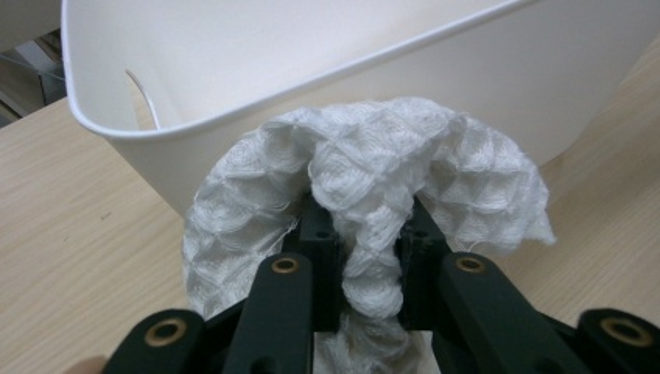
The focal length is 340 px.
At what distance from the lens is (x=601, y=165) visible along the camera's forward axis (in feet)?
0.755

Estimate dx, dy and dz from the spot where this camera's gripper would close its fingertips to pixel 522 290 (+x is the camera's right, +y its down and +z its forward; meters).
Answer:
(0.101, 0.058, 0.082)

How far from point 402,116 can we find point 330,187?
0.090 feet

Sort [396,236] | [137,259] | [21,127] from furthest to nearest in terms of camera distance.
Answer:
[21,127] > [137,259] > [396,236]

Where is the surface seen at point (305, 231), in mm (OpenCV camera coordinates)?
(-6, 11, 81)

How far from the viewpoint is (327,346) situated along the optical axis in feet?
0.280

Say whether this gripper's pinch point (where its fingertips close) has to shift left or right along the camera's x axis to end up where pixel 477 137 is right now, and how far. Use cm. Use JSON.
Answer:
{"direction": "right", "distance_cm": 3.2}

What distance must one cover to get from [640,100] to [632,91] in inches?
0.42

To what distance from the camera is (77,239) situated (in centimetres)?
26.2

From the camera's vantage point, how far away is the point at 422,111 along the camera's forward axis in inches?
3.53

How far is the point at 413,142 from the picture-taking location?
0.085 meters

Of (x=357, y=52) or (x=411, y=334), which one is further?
(x=357, y=52)

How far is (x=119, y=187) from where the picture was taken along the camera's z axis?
0.941ft

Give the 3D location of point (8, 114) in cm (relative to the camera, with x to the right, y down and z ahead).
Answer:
(-120.0, -27.2, 125.3)

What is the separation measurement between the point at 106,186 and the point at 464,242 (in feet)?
0.986

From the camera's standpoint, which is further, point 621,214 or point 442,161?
point 621,214

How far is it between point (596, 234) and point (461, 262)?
0.189 metres

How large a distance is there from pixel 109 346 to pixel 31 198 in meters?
0.176

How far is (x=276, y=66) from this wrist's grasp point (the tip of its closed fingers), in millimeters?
242

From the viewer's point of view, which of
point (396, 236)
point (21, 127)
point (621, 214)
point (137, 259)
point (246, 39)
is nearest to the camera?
point (396, 236)

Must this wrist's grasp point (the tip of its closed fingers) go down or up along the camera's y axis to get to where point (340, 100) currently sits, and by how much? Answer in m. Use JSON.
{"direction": "up", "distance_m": 0.028}

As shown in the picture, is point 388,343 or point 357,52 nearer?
point 388,343

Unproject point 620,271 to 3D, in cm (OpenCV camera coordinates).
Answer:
(16.6, 4.8, 19.1)

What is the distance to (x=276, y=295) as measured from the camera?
0.063 metres

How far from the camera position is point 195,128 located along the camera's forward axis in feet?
0.293

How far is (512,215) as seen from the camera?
0.102m

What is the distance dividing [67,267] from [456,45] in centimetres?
29.5
